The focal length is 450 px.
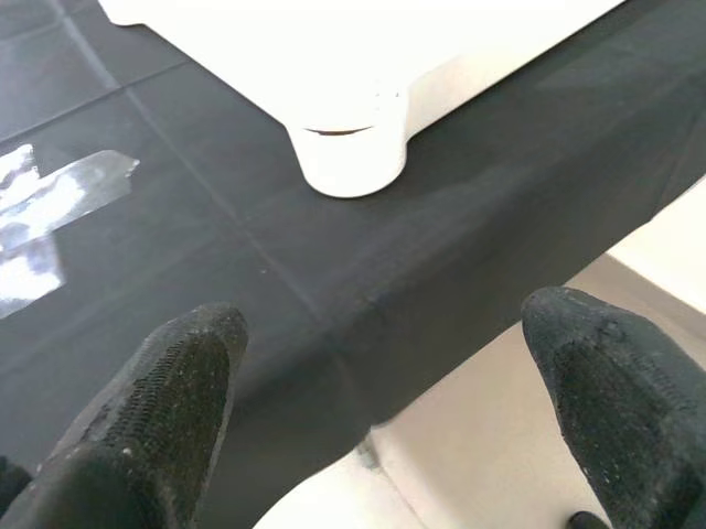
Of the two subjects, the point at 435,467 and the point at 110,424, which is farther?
the point at 435,467

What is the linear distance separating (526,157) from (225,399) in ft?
0.70

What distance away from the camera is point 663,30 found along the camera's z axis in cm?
29.0

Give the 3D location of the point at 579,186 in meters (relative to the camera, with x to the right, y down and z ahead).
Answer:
(0.126, -0.043, 0.252)

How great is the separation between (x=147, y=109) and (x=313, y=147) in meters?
0.18

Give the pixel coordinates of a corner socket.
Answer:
(351, 154)

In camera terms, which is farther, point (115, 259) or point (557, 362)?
point (115, 259)

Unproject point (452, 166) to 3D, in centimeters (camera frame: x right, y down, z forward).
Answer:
(5.3, -5.3, 24.7)

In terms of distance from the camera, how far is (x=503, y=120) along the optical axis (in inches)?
10.29

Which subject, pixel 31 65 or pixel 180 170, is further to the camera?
pixel 31 65

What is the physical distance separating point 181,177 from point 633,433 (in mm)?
267

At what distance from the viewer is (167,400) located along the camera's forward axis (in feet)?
0.22

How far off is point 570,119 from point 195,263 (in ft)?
0.73

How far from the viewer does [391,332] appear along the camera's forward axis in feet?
0.73

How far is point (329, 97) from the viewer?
0.640ft

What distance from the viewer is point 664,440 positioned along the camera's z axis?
6.1 centimetres

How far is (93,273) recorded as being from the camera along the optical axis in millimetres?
240

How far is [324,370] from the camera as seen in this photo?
8.23 inches
